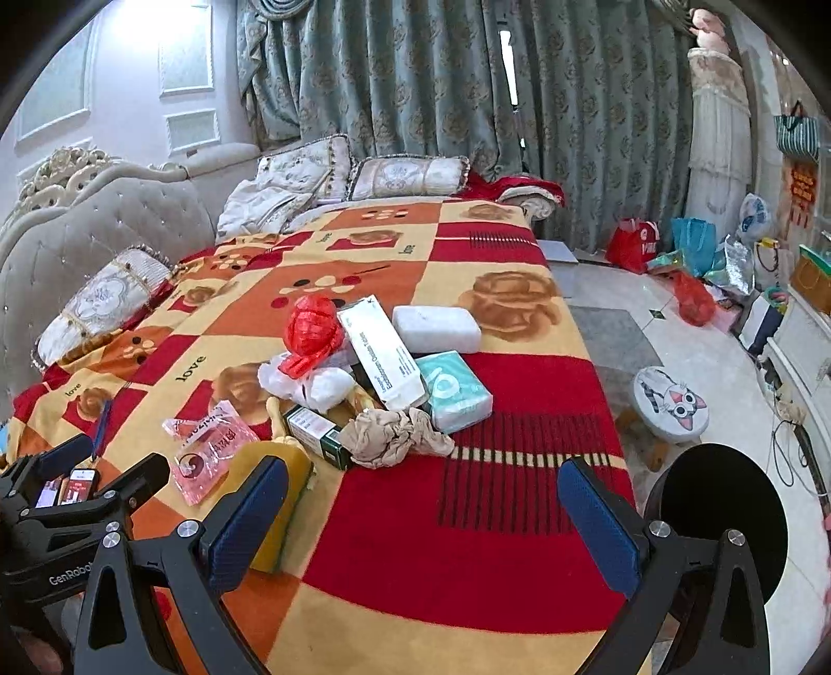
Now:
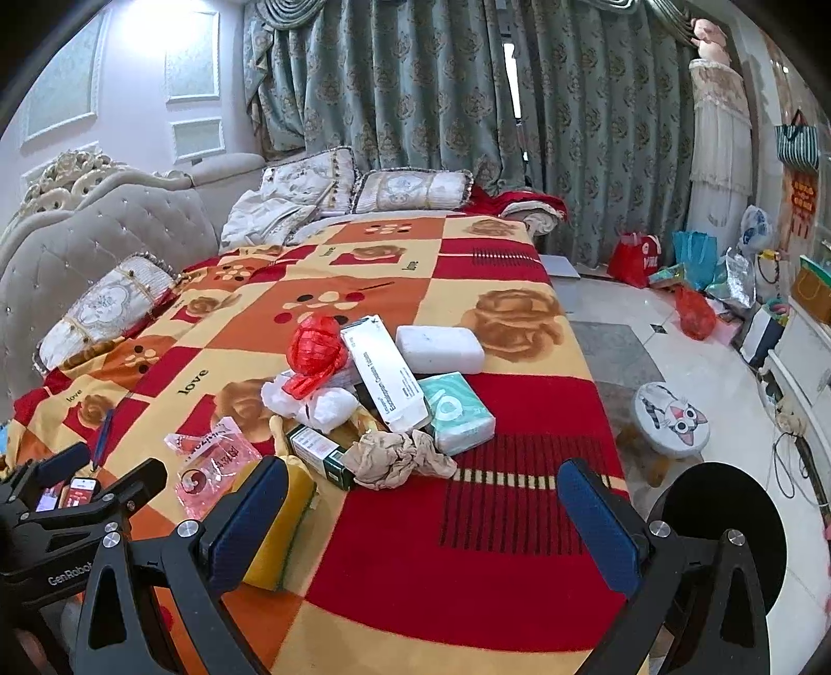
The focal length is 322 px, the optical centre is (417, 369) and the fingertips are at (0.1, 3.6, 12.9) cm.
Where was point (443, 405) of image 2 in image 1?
[440, 383]
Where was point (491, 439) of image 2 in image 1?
[489, 417]
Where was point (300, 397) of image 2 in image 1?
[297, 377]
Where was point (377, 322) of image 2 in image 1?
[373, 302]
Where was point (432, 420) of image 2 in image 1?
[429, 398]
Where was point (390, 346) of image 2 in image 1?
[387, 325]
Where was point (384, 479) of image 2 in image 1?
[381, 457]
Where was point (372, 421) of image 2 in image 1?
[368, 400]
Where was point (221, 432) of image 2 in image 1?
[218, 416]
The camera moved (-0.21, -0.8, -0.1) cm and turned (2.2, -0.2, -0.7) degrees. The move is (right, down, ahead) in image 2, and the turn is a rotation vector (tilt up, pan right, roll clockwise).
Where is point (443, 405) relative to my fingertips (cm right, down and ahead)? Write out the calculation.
In image 1: (440, 383)
Lens distortion: small
Corrected for the turn = (440, 383) rotated by (-2.2, 0.2, 0.7) degrees = (441, 396)
Shift in y = 396 - 405 = -9 px, too small to triangulate
Depth ≈ 26.9 cm
Right of the camera = (x - centre x) · depth / focal length = (443 - 417) · 26.9 / 322 = 2.2 cm
Down from the camera = (y - centre y) · depth / focal length = (405 - 369) · 26.9 / 322 = 3.0 cm
From the fingertips = (right, down, depth) - fingertips = (2.2, 3.0, 26.9) - (0.1, 3.6, 12.9) = (2.1, -0.6, 14.0) cm
Between the fingers? no
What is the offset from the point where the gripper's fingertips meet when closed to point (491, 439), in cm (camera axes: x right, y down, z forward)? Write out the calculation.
In image 1: (489, 417)
Lens distortion: small
Corrected for the turn = (489, 417) rotated by (-2.2, 0.2, 0.7) degrees = (490, 431)
Shift in y = 431 - 439 = -8 px, too small to triangulate
Depth ≈ 27.2 cm
Right of the camera ≈ 6.5 cm
Down from the camera ≈ 6.1 cm
From the fingertips = (right, down, depth) - fingertips = (6.5, 6.1, 27.2) - (0.1, 3.6, 12.9) = (6.4, 2.5, 14.3) cm
Between the fingers? no
